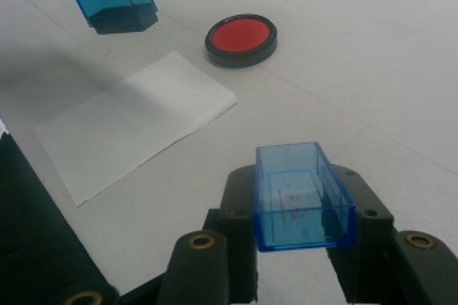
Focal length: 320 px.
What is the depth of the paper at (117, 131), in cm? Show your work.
Real size ≈ 14.8 cm
Edge pixels: (55, 168), (211, 78)
Size in pixels = √((211 − 55)² + (168 − 78)²) = 180 px
Depth = focal length × real size ÷ size in pixels = 320 × 14.8 ÷ 180 = 26.3 cm
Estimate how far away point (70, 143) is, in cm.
26.1
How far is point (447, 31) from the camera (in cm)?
28.4
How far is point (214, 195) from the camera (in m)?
0.22
